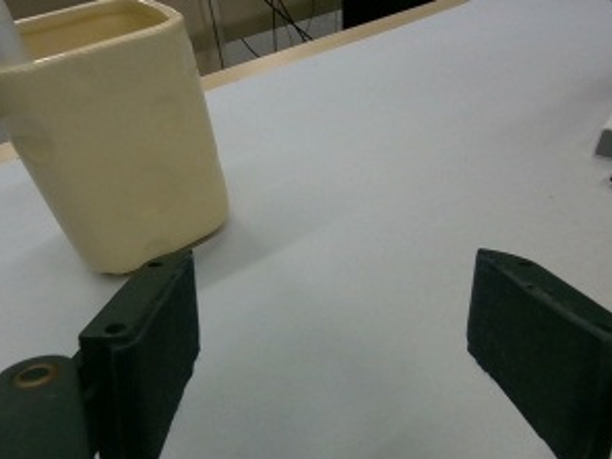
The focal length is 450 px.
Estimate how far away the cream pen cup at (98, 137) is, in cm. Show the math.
True size ≈ 8.1 cm
Edges: (23, 162), (206, 104)
Apparent size = √((206 − 23)² + (162 − 104)²) = 192 px
Depth = focal length × true size ÷ apparent size = 450 × 8.1 ÷ 192 = 19.0 cm
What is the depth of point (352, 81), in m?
0.398
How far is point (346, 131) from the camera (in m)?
0.330
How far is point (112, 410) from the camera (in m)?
0.070
